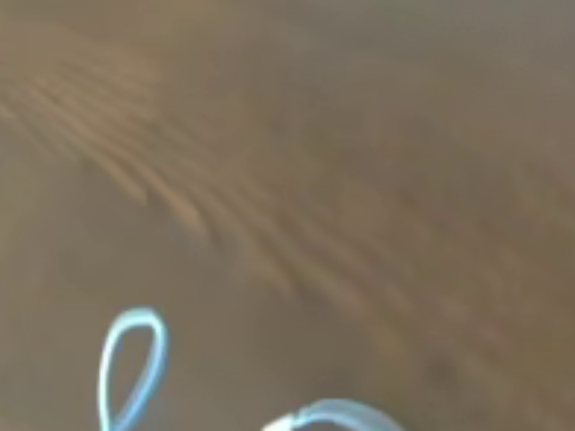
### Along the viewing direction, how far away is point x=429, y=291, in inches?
That's 18.1 in.

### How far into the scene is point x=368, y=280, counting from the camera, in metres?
Point x=368, y=280 sits about 0.481 m away.

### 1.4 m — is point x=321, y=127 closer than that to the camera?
Yes.

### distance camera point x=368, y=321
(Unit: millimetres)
Roughly 470 mm from the viewpoint.

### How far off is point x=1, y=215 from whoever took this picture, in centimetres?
Estimated at 65.9 cm.

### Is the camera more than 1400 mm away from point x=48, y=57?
No.

